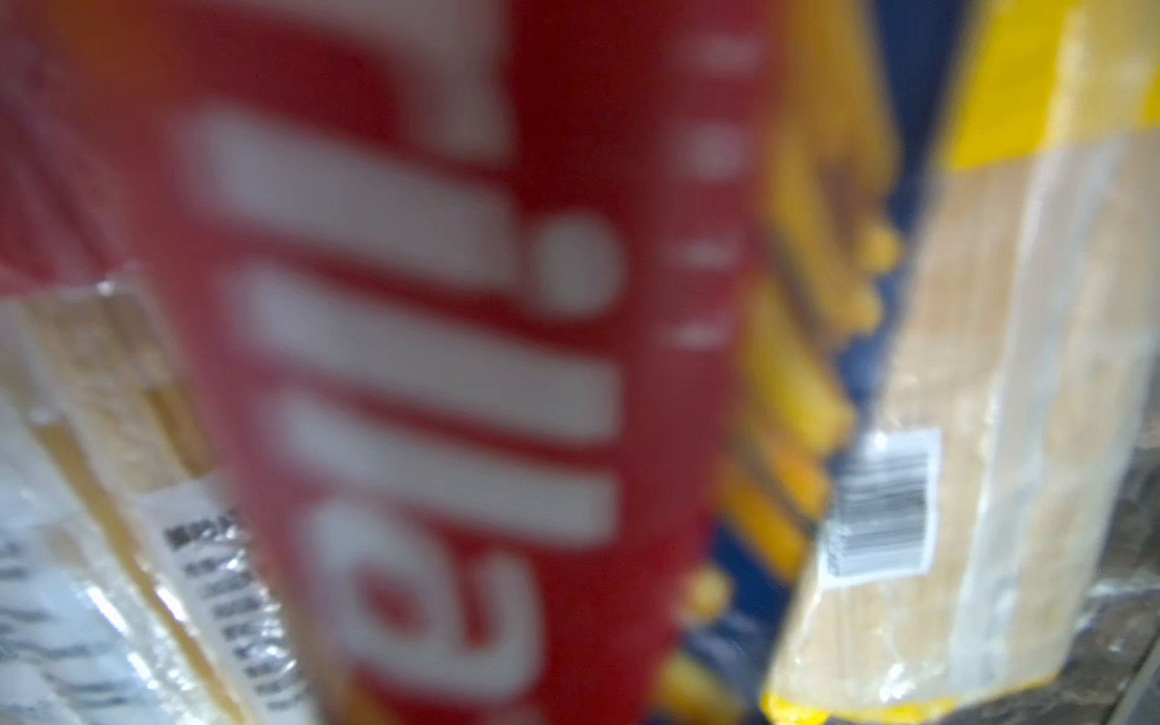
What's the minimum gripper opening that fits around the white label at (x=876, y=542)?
approx. 2.2 cm
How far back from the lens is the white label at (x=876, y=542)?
approx. 9.1 cm
